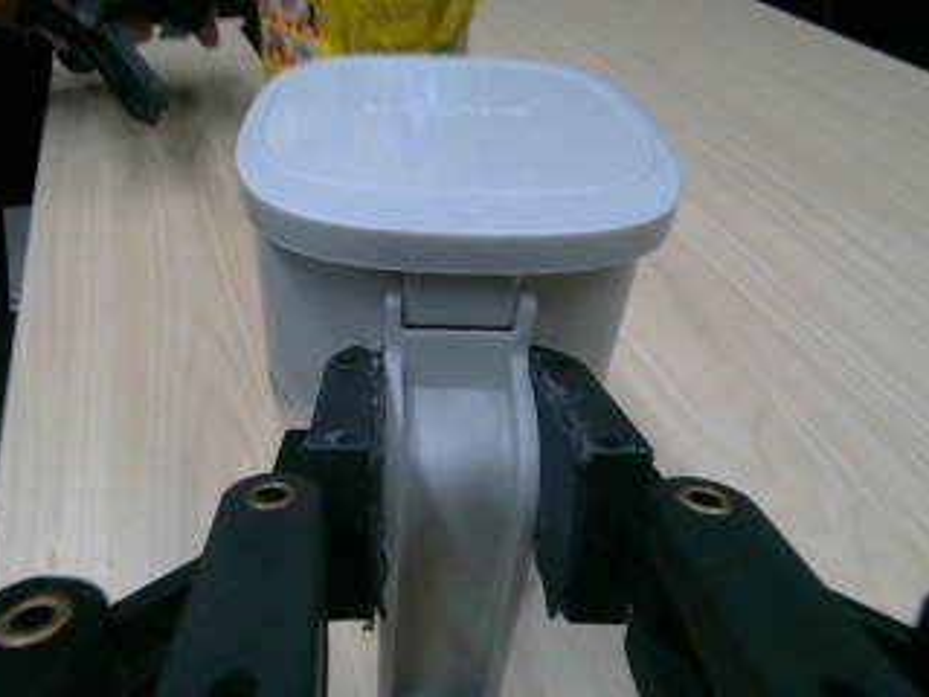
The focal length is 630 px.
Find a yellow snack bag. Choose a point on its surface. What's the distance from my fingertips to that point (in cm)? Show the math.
Where the fingertips would meet: at (438, 385), depth ≈ 11.2 cm
Yellow snack bag: at (306, 39), depth ≈ 27.0 cm
Ahead = object depth - fingertip depth = 27.0 - 11.2 = 15.8 cm
Right of the fingertips ≈ -4.4 cm
Down from the fingertips ≈ -13.9 cm
Straight-line distance = sqrt(ahead^2 + right^2 + down^2) = sqrt(15.8^2 + (-4.4)^2 + (-13.9)^2) = 21.5 cm
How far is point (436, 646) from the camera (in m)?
0.094
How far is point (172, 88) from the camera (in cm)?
41.2
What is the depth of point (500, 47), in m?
0.475
